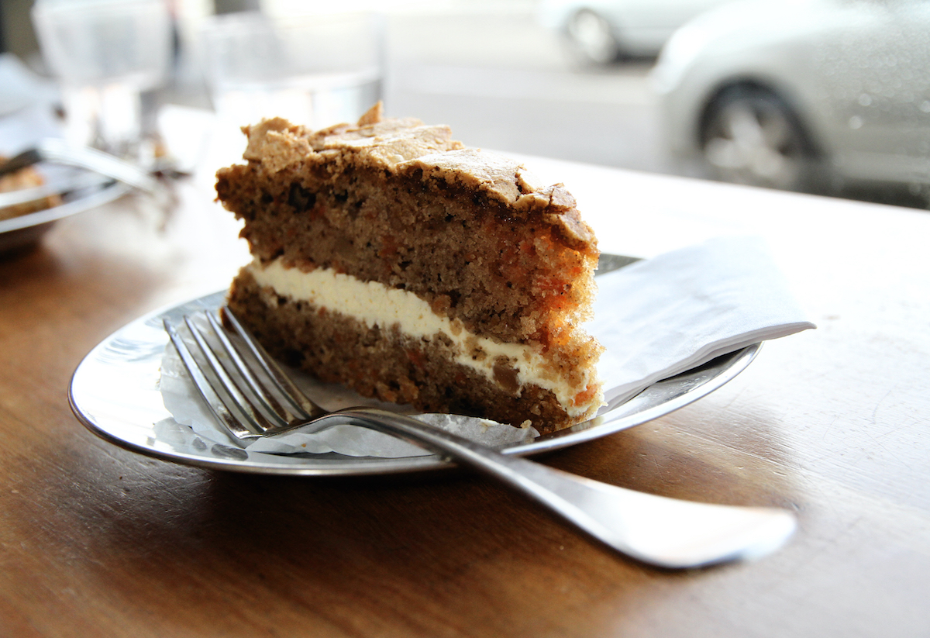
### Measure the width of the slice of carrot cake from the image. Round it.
8 cm

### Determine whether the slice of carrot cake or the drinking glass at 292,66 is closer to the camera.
the slice of carrot cake

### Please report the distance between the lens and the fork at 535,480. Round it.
25 cm

